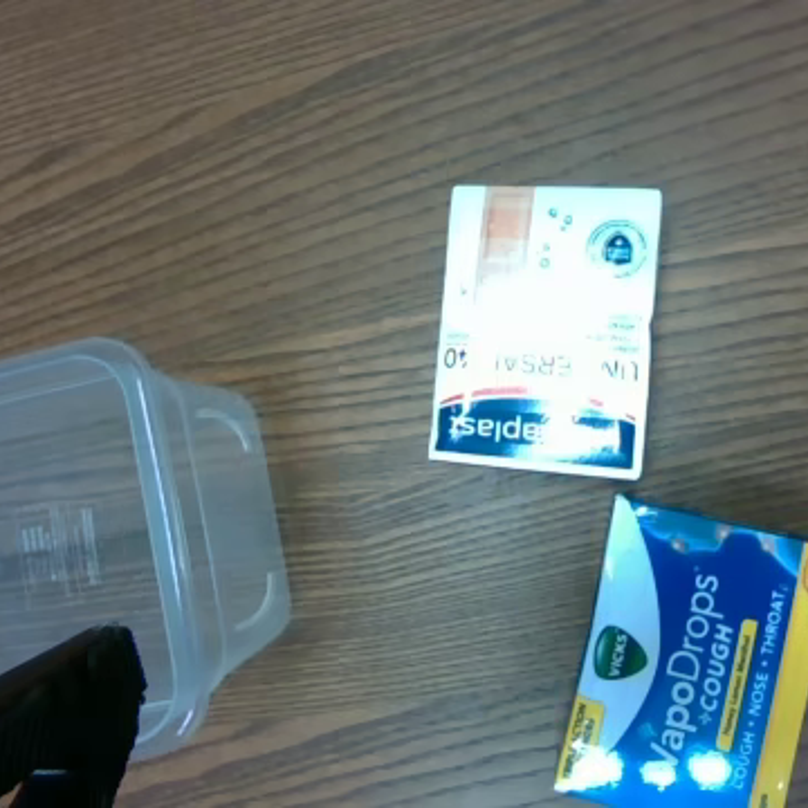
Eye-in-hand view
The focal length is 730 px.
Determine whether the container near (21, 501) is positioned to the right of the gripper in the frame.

no

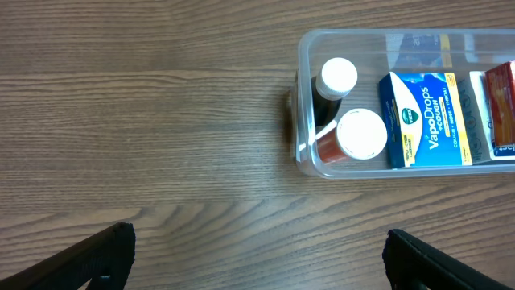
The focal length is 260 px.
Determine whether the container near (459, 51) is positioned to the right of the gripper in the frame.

yes

